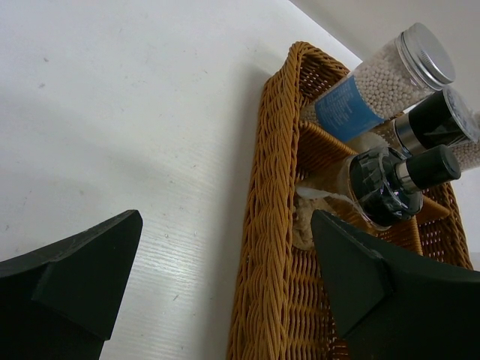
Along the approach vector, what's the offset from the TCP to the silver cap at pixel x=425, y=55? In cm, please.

Still 13.6 centimetres.

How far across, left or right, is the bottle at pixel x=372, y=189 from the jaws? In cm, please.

Estimate: 10.0 centimetres to the right.

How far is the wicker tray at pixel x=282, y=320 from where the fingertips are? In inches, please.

3.3 inches, roughly.

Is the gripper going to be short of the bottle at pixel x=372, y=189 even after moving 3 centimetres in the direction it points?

yes

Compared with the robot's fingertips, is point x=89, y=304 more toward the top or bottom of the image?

Point x=89, y=304 is nearer the bottom of the image than the robot's fingertips.

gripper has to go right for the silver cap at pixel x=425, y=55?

yes

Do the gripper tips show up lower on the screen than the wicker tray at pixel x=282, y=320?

No.

